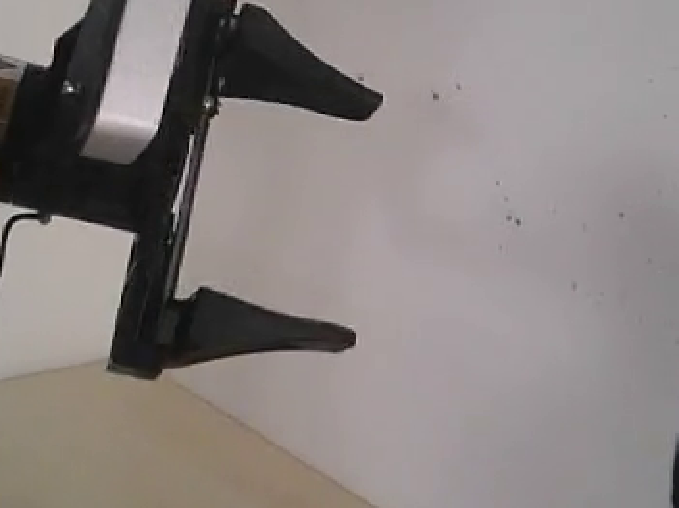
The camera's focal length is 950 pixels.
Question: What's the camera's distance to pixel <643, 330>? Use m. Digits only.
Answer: 0.768

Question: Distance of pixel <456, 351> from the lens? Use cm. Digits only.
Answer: 89.4

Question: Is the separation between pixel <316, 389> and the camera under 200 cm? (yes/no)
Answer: Yes

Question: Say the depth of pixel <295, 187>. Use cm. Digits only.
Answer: 102.4

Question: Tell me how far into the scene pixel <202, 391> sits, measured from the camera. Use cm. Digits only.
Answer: 116.0

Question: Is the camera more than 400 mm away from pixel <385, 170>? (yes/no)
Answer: Yes

